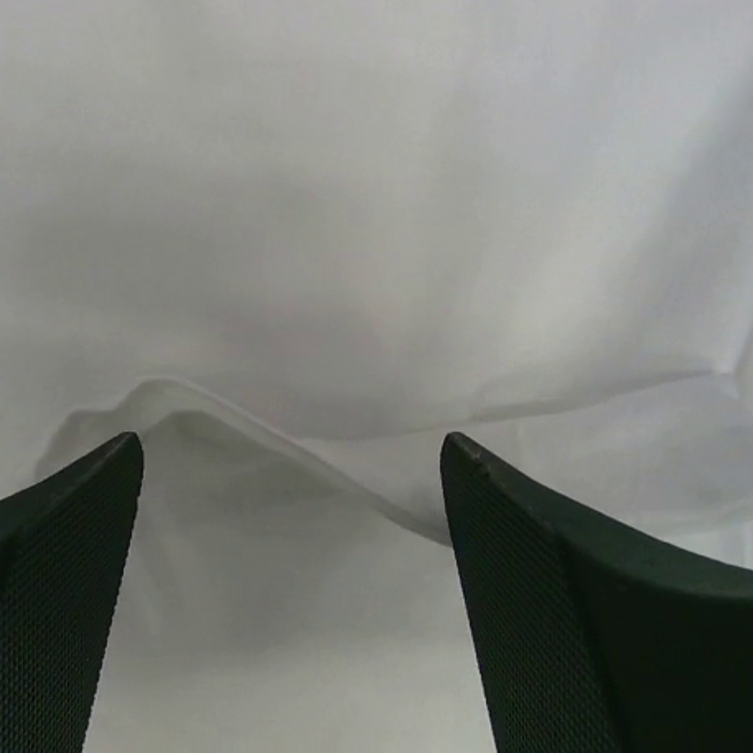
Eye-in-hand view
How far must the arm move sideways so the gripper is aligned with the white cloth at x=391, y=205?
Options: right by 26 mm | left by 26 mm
right by 26 mm
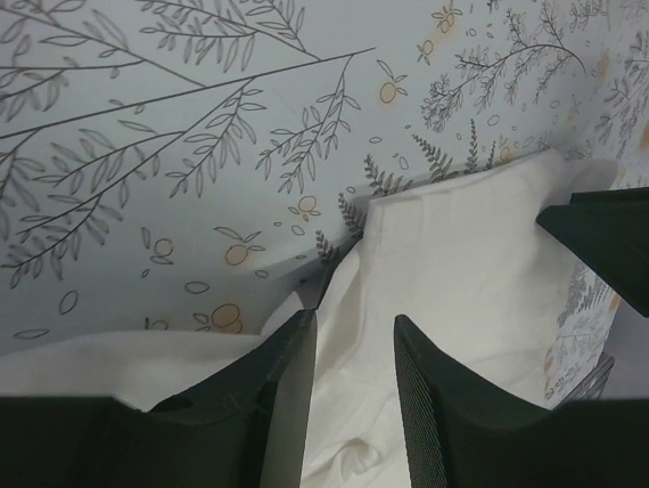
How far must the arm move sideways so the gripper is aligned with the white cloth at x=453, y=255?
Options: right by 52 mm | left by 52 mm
right by 52 mm
